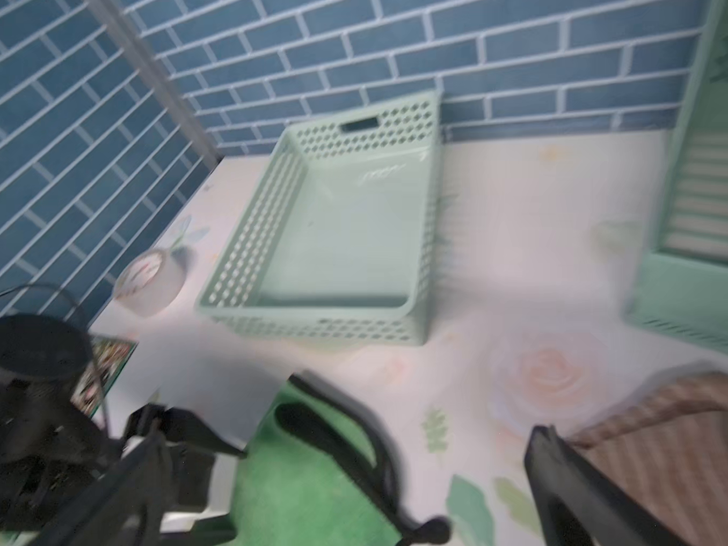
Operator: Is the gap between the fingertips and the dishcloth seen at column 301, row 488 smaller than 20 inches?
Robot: yes
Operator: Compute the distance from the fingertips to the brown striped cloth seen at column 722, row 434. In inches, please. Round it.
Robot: about 11 inches
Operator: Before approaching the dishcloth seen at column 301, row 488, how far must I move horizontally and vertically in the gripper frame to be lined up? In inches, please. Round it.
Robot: 1 inch left and 10 inches down
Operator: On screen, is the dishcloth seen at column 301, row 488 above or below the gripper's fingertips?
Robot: below
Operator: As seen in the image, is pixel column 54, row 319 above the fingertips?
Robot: yes
